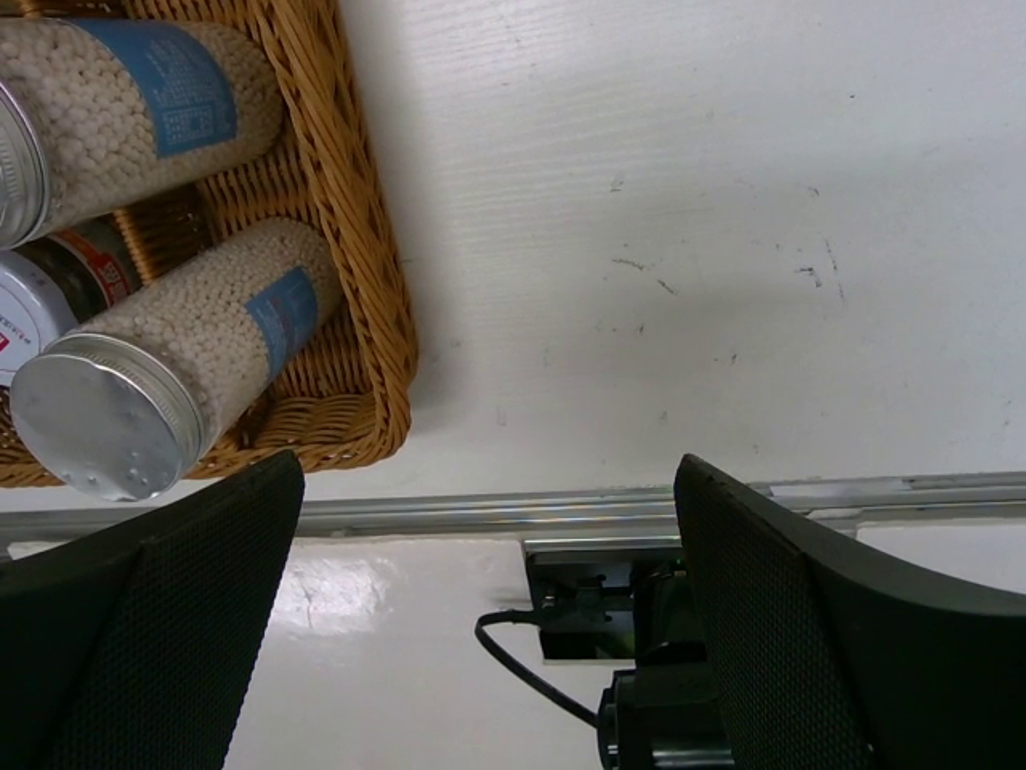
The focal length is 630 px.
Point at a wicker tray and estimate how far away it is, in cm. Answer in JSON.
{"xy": [337, 408], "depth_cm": 34.9}
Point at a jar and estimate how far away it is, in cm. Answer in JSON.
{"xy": [122, 111], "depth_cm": 19.2}
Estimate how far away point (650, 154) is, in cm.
28.3
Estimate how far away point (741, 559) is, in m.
0.105
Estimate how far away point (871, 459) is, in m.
0.350
